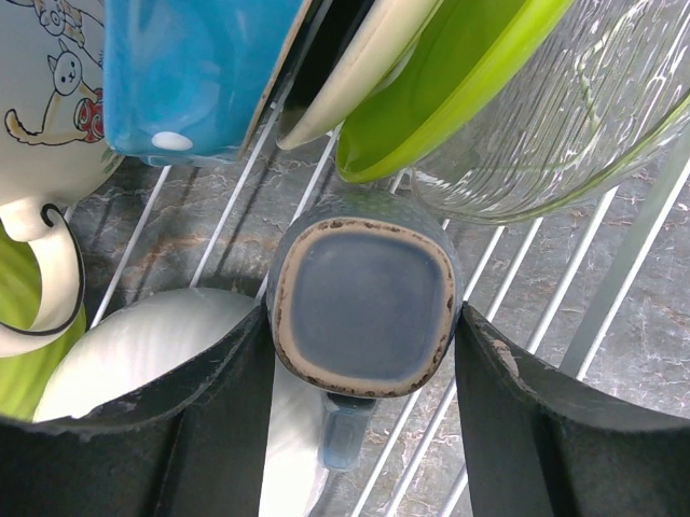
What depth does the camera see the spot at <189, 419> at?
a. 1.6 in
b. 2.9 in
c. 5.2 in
b.
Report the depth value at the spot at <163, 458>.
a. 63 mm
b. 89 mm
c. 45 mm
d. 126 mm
a.
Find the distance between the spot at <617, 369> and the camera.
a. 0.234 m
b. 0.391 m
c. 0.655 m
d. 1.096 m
a.
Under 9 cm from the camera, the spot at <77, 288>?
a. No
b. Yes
a.
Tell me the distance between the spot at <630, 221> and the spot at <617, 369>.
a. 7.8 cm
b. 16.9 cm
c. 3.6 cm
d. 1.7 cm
a.
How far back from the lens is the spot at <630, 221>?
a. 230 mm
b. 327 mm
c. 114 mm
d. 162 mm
a.
